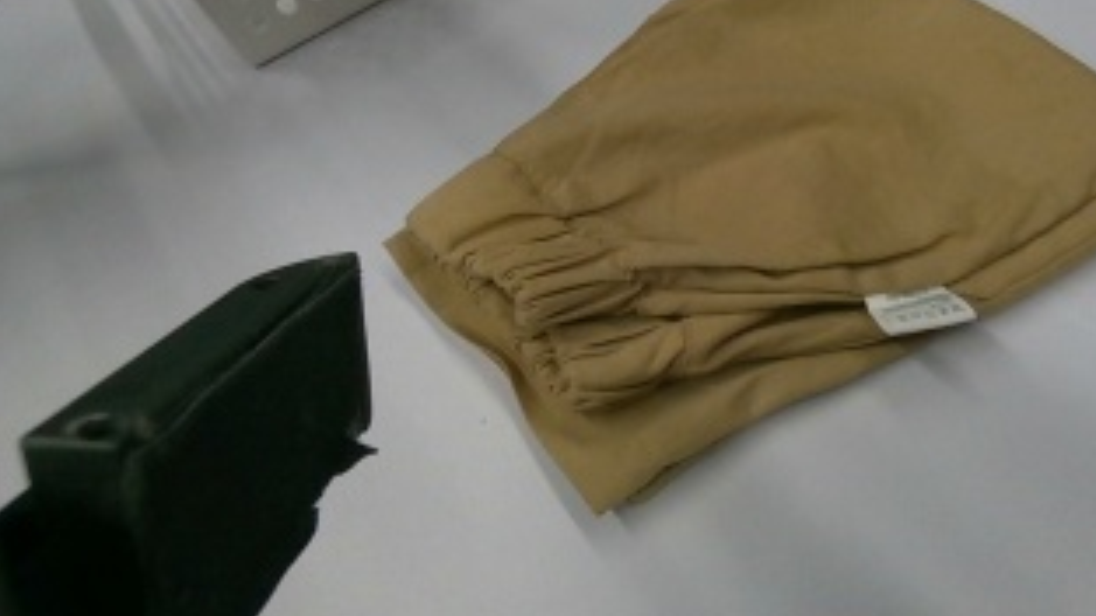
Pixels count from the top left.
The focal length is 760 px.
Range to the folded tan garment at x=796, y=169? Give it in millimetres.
249 millimetres
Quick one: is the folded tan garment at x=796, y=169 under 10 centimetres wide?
No
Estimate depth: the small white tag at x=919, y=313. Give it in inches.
8.3 inches
